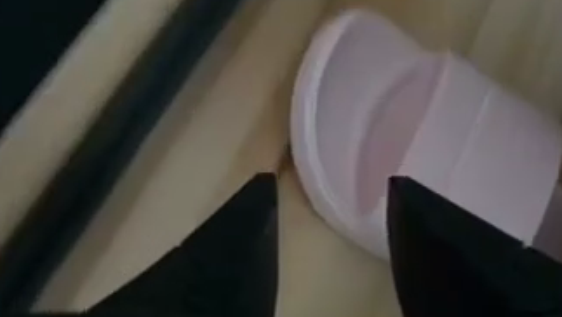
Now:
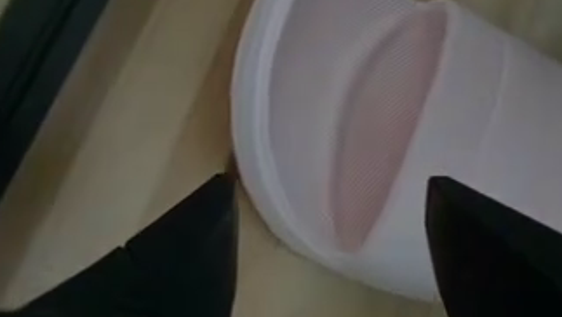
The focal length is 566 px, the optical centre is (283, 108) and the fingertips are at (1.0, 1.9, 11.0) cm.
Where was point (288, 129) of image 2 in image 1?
[328, 132]
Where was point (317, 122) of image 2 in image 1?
[349, 132]
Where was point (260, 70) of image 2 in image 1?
[311, 87]
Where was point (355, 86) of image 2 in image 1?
[378, 110]
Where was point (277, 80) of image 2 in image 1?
[322, 96]
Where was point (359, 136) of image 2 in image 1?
[377, 146]
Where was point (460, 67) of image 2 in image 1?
[450, 100]
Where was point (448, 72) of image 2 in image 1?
[440, 102]
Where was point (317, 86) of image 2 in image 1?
[350, 105]
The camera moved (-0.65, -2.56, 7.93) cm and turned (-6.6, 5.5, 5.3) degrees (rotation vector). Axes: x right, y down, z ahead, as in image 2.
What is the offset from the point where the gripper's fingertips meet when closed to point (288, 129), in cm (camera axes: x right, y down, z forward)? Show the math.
Same point in image 1: (328, 132)
Lens distortion: small
With the camera's turn undone = (328, 132) rotated by (6.6, -5.5, -5.3) degrees = (273, 65)
Parallax in y = 65 - 129 = -64 px
Pixels from centre = 65 - 108 = -43 px
Depth = (focal length * move down - pixels from centre * move ahead) / parallax = (566 * (-2.56) - (-43) * 7.93) / (-64) = (-1448.96 - (-340.99)) / (-64) = -1107.97 / (-64) = 17.3 cm
Right of the camera = (x - centre x) * depth / focal length = (288 - 283) * 17.3 / 566 = 0.2 cm
Down from the camera = (y - centre y) * depth / focal length = (129 - 108) * 17.3 / 566 = 0.6 cm
Offset = (right, down, depth) - fingertips = (0.2, 0.6, 17.3) - (1.0, 1.9, 11.0) = (-0.8, -1.3, 6.3) cm
Between the fingers? no
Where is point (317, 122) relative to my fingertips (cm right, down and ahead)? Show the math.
Same point in image 1: (349, 132)
Lens distortion: small
With the camera's turn undone = (349, 132) rotated by (6.6, -5.5, -5.3) degrees = (293, 63)
Parallax in y = 63 - 122 = -59 px
Pixels from centre = 63 - 108 = -45 px
Depth = (focal length * move down - pixels from centre * move ahead) / parallax = (566 * (-2.56) - (-45) * 7.93) / (-59) = (-1448.96 - (-356.85)) / (-59) = -1092.11 / (-59) = 18.5 cm
Right of the camera = (x - centre x) * depth / focal length = (317 - 283) * 18.5 / 566 = 1.1 cm
Down from the camera = (y - centre y) * depth / focal length = (122 - 108) * 18.5 / 566 = 0.5 cm
Offset = (right, down, depth) - fingertips = (1.1, 0.5, 18.5) - (1.0, 1.9, 11.0) = (0.1, -1.4, 7.5) cm
Between the fingers? no
